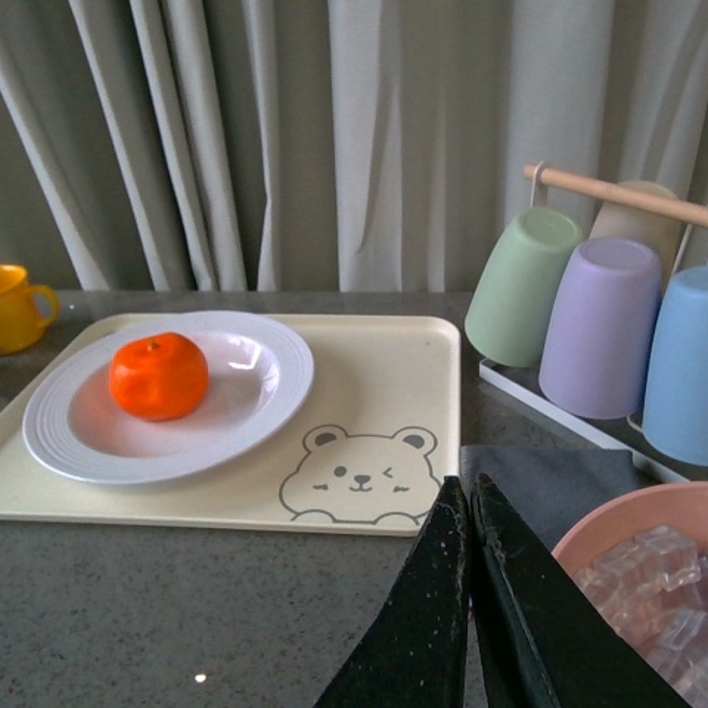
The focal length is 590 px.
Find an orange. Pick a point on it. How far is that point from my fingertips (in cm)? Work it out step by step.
Where the fingertips would meet: at (467, 493), depth ≈ 10.0 cm
Orange: at (160, 379), depth ≈ 44.7 cm
Forward = object depth - fingertip depth = 44.7 - 10.0 = 34.7 cm
Right of the fingertips ≈ -20.7 cm
Down from the fingertips ≈ -0.8 cm
Total distance = √(forward² + right² + down²) = √(34.7² + (-20.7)² + (-0.8)²) = 40.4 cm
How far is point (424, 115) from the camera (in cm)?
54.5
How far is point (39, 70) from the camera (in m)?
0.557
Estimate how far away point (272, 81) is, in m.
0.539
